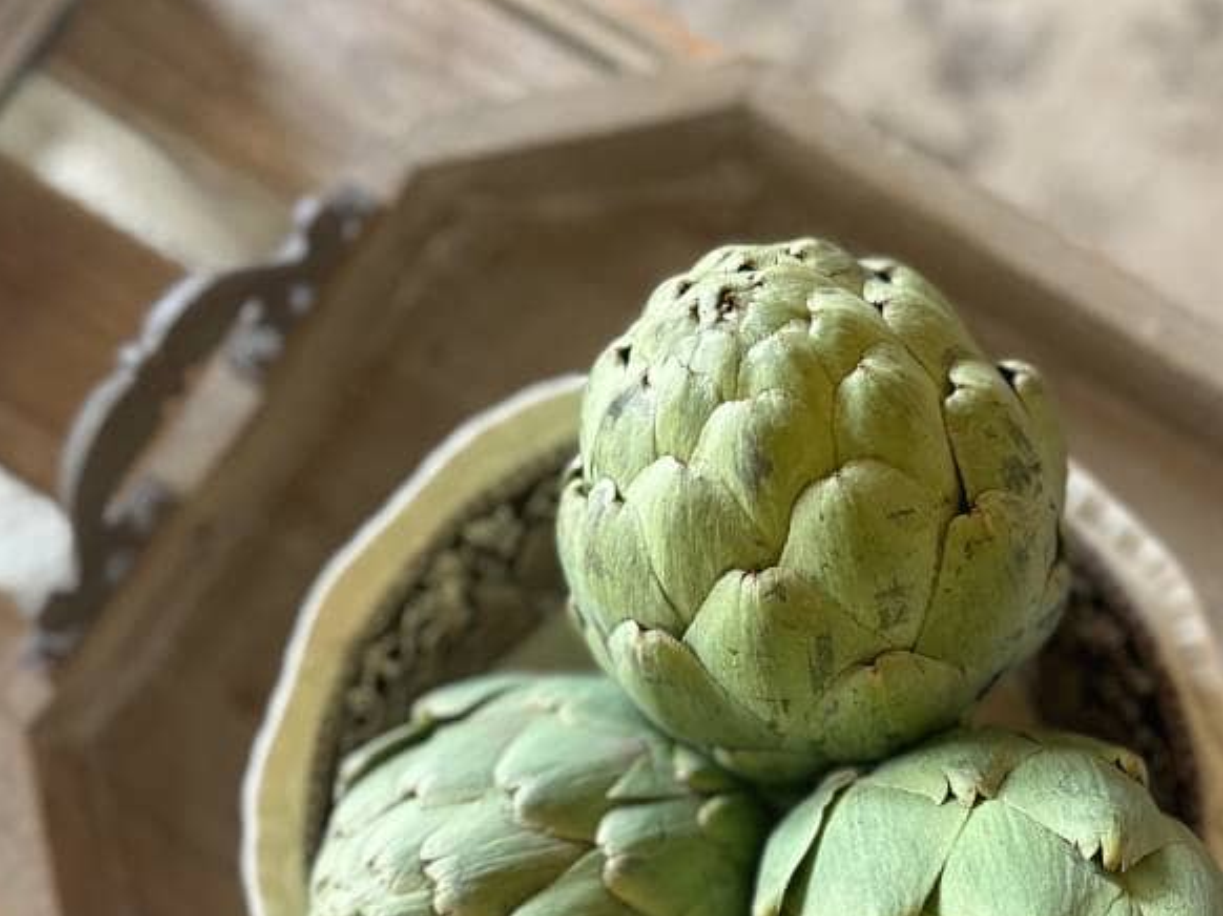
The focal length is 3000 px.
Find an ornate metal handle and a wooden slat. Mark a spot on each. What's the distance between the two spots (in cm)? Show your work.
Ornate metal handle: pixel (156, 385), depth: about 73.3 cm
Wooden slat: pixel (7, 314), depth: about 83.6 cm
Offset across the image: about 6.9 cm
Depth offset = 83.6 - 73.3 = 10.3 cm
Distance = sqrt(offset across the image^2 + depth offset^2) = sqrt(6.9^2 + 10.3^2) = 12.4 cm
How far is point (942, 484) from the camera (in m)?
0.56
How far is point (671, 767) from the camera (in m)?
0.61
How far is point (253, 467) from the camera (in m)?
0.76
